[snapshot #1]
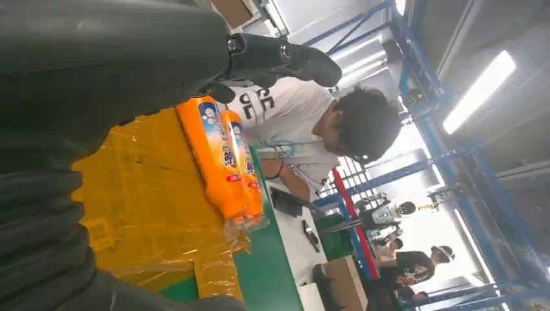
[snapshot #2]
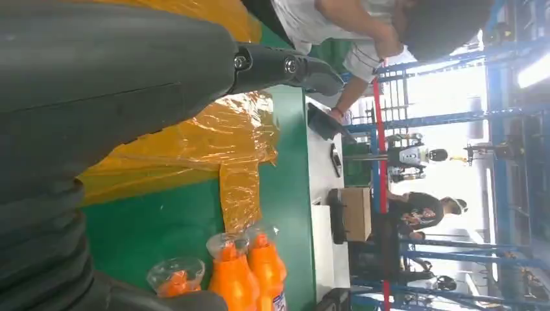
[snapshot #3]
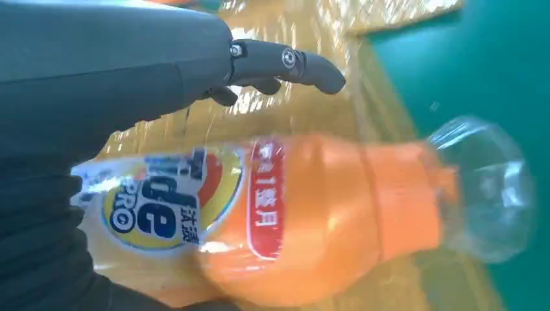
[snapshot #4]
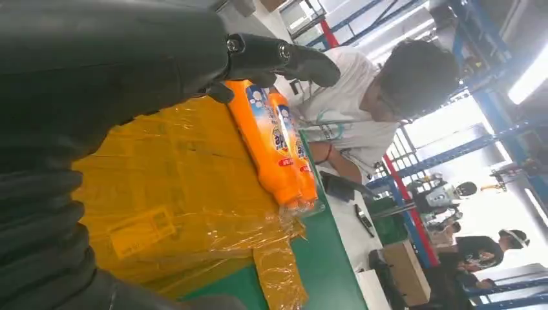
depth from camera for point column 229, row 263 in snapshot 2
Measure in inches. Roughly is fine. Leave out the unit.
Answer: 15
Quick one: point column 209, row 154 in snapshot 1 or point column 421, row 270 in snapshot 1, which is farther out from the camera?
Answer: point column 421, row 270 in snapshot 1
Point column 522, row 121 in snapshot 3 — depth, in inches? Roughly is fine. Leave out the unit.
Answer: 7
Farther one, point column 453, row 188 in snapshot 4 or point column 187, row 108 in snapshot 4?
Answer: point column 453, row 188 in snapshot 4
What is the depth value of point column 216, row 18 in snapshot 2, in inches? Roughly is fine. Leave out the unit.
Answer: 17
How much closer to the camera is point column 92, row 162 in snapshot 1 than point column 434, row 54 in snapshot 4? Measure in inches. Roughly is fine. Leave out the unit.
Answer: 16
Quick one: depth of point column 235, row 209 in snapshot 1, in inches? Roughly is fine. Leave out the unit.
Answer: 21
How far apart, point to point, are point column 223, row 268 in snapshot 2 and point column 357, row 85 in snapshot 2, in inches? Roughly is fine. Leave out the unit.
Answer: 33
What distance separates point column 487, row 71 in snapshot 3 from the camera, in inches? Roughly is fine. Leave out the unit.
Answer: 9
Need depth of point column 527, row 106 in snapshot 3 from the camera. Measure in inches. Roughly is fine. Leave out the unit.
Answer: 8
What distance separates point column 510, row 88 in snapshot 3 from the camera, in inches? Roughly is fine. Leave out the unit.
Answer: 8
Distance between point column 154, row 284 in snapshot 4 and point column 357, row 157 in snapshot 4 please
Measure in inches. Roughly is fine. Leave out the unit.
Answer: 36
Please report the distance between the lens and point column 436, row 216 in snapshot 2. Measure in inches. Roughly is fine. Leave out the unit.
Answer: 89
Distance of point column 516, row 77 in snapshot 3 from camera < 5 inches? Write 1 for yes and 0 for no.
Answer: 0
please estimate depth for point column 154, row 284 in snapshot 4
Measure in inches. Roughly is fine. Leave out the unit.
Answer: 11
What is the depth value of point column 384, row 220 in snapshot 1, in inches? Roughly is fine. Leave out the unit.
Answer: 109
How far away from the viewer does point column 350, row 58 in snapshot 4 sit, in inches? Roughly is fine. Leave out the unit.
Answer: 37
